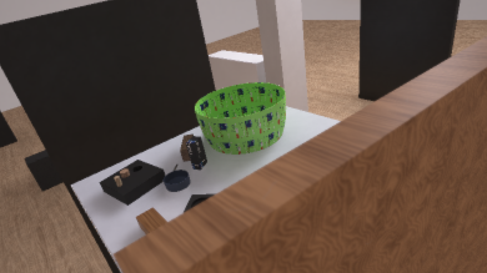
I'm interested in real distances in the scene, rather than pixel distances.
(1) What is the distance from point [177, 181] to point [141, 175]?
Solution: around 83mm
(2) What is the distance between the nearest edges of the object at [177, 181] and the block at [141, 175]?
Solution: around 14mm
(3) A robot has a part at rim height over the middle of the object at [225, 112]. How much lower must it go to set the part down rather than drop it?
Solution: around 95mm
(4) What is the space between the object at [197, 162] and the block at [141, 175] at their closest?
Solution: around 64mm
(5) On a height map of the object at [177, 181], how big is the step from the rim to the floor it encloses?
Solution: around 16mm
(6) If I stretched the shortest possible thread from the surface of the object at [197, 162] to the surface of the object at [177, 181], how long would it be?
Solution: around 32mm
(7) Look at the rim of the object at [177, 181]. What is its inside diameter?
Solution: around 53mm
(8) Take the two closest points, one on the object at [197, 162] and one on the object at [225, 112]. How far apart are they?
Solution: around 34mm
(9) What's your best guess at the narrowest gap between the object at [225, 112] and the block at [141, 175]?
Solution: around 137mm
